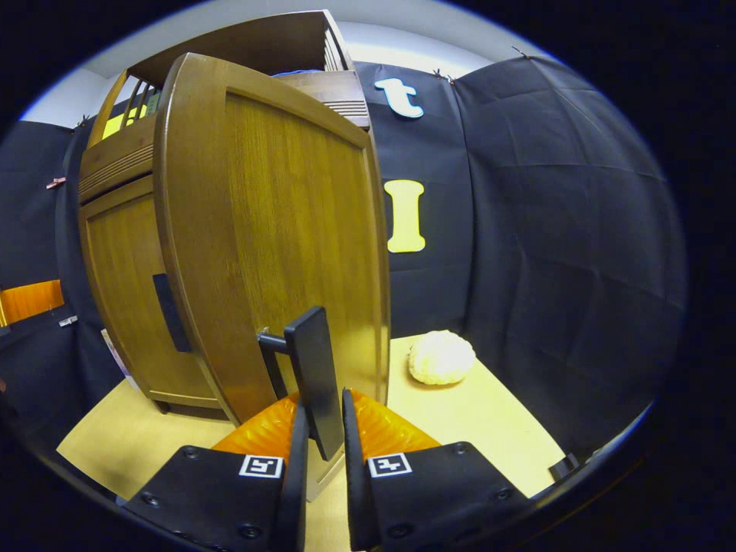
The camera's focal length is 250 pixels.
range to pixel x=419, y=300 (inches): 40
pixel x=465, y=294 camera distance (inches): 43
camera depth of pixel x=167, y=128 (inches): 2
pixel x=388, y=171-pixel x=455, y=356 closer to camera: pixel x=455, y=356
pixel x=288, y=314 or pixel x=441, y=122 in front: pixel x=288, y=314
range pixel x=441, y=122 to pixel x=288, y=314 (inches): 48
